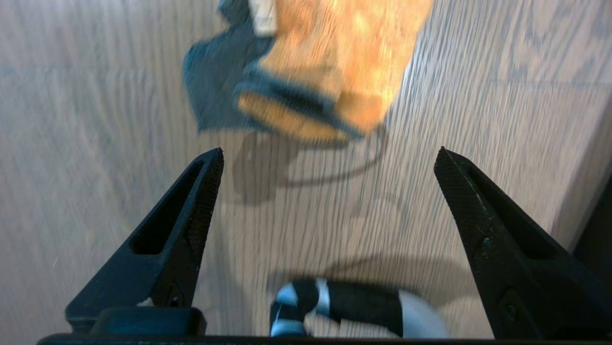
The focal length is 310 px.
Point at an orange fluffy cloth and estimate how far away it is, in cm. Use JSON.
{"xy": [317, 90], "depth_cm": 17.0}
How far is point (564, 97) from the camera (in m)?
0.24
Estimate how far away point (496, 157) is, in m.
0.26
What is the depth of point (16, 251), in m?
0.29
